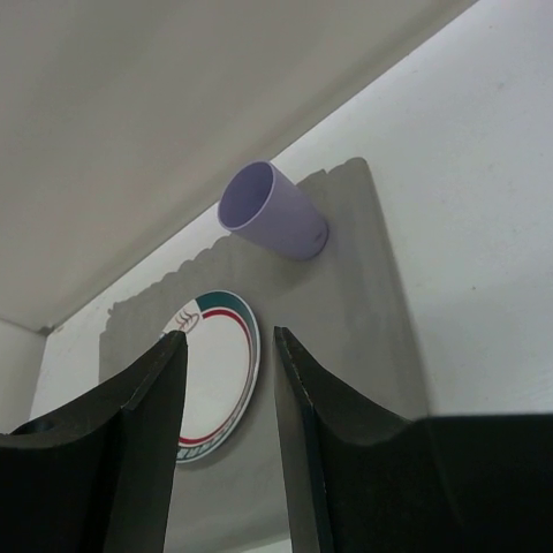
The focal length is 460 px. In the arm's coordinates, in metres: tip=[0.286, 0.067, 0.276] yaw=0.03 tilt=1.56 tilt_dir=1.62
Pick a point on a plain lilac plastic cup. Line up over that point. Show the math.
Plain lilac plastic cup: at (271, 210)
Going straight down, the gripper lands at: (508, 483)
Error right in the picture ≈ -0.090 m
Error up in the picture ≈ 0.237 m
Picture right, in the arm's axes = (cos(yaw), sin(yaw)) = (cos(0.03), sin(0.03)) = (1.000, 0.030)
Picture up, in the arm's axes = (-sin(yaw), cos(yaw)) = (-0.030, 1.000)
Move = error right * picture right + error up * picture up = -0.090 * (1.000, 0.030) + 0.237 * (-0.030, 1.000) = (-0.097, 0.234) m
Goal = tip + move = (0.286, 0.067) + (-0.097, 0.234) = (0.189, 0.301) m
Length of the move = sqrt((-0.097)^2 + 0.234^2) = 0.253 m
Lined up to begin with (within 0.02 m)? 0.253 >= 0.02, so no
